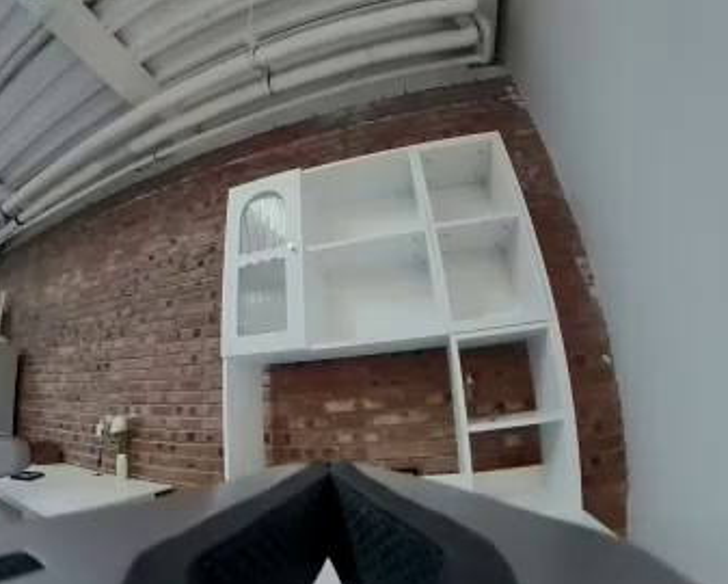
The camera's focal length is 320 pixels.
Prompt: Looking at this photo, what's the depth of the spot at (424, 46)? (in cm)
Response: 124.8 centimeters

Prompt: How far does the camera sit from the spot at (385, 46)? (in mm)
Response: 1263 millimeters

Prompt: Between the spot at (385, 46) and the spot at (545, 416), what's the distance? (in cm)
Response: 152.2 centimeters

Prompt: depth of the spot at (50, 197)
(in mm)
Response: 1661 millimeters

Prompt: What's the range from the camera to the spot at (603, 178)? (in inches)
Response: 38.1 inches

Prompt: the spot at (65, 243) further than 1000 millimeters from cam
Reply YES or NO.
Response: YES

